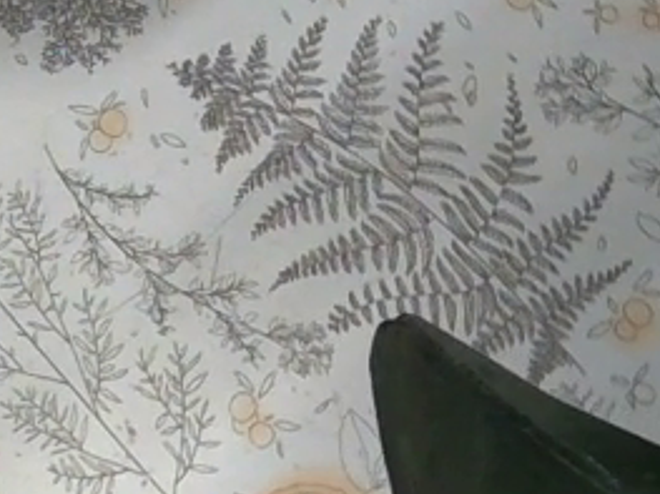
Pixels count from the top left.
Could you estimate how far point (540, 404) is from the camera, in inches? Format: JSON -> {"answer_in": 4.5}
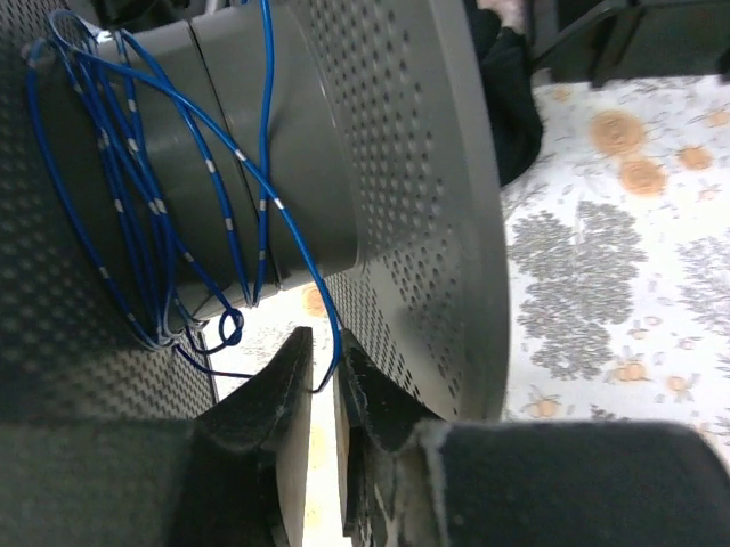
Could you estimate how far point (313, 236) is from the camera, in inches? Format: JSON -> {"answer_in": 4.7}
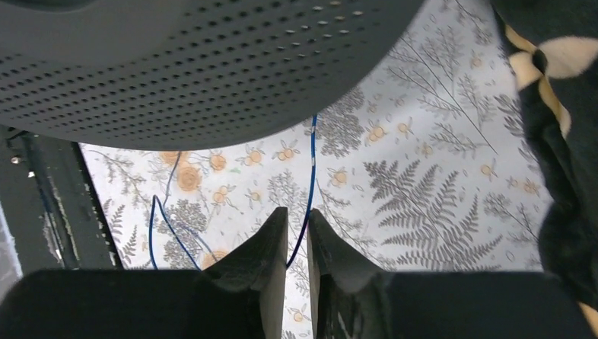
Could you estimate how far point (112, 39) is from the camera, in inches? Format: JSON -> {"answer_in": 3.6}
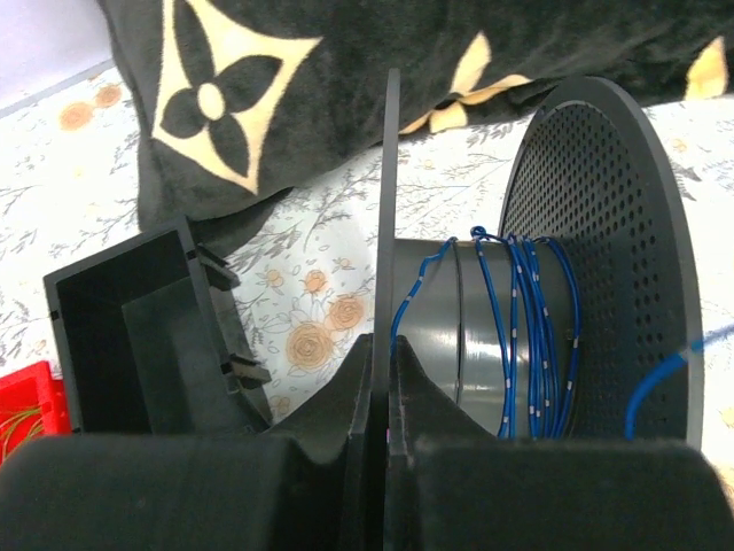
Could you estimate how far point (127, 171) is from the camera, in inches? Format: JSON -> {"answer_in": 19.4}
